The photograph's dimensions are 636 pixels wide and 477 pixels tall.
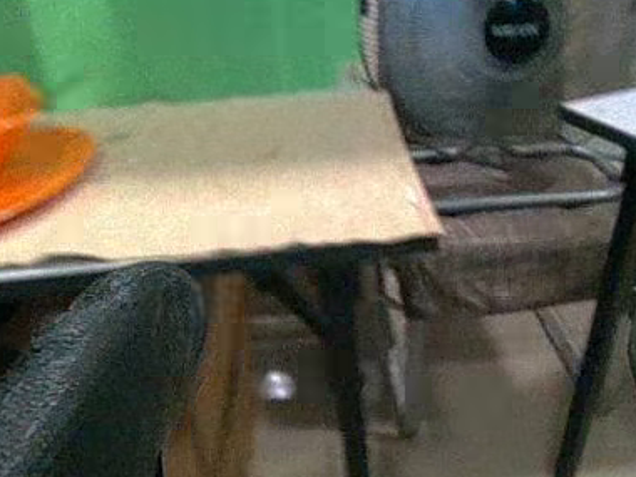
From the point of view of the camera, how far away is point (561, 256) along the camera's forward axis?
3.048 ft

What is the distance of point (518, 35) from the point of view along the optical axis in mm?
925

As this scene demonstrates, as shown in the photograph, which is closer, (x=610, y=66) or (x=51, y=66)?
(x=51, y=66)

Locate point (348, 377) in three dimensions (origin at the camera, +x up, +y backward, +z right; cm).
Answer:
(-11.7, -57.2, 2.6)

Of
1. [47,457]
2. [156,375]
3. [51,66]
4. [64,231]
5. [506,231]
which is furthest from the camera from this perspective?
[506,231]

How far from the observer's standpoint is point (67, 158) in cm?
57.6

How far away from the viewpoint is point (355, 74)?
0.716m

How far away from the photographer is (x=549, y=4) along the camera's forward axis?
3.020 feet

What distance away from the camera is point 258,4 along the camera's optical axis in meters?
0.675

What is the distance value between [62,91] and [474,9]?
0.542 m

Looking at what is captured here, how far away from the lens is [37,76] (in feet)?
2.305

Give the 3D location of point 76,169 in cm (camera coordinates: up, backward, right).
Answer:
(5.4, -55.1, -19.1)

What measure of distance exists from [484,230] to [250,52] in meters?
0.432

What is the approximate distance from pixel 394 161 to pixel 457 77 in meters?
0.479

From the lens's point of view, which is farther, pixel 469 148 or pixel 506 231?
pixel 469 148

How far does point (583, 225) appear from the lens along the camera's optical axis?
0.936 meters

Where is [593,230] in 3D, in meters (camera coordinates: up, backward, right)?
(0.011, -0.928, 0.383)

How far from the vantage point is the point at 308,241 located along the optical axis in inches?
17.42

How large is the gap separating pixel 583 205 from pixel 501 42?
0.264 m

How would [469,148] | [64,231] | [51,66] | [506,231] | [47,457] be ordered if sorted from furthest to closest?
[469,148], [506,231], [51,66], [64,231], [47,457]

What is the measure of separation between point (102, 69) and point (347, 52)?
0.812 ft

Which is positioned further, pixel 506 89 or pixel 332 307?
pixel 506 89
